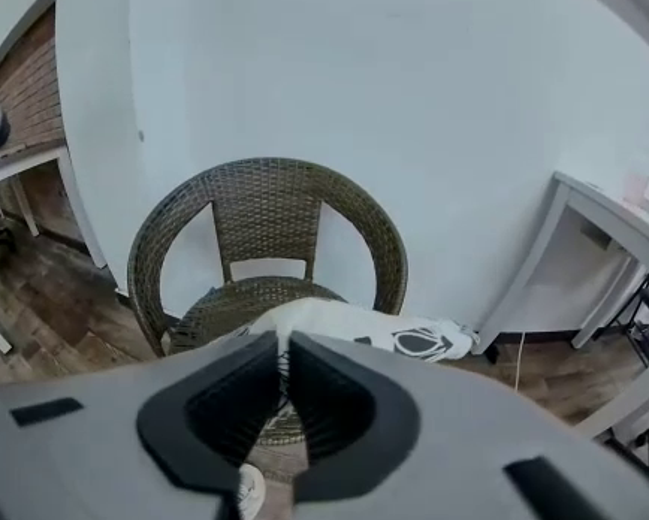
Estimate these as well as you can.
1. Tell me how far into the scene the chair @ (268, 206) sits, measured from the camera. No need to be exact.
54 cm
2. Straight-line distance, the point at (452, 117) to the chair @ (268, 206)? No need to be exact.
52 cm
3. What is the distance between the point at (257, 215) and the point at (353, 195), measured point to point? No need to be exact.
24 cm
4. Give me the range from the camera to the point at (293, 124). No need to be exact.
51 cm
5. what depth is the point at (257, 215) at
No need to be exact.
54 cm
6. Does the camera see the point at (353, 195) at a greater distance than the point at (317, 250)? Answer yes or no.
no
